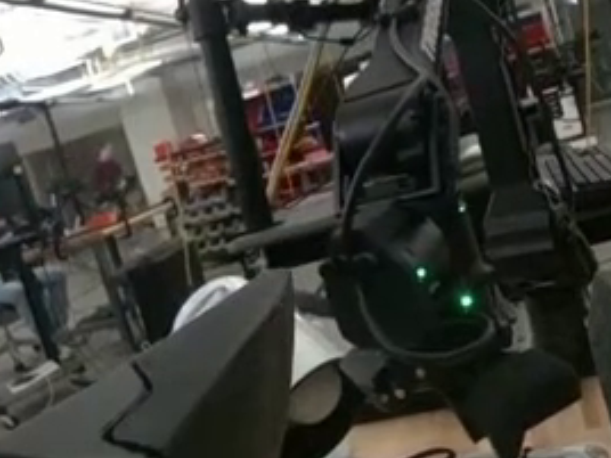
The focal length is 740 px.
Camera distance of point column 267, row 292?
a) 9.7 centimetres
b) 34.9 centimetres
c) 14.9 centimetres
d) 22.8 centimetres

a

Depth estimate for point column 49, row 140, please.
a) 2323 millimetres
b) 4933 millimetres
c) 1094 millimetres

b

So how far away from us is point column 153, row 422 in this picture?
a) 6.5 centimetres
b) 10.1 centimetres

a

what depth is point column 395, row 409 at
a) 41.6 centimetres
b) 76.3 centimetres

b

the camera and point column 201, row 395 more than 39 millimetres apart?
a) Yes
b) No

a

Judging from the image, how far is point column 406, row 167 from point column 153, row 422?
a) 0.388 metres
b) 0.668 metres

a

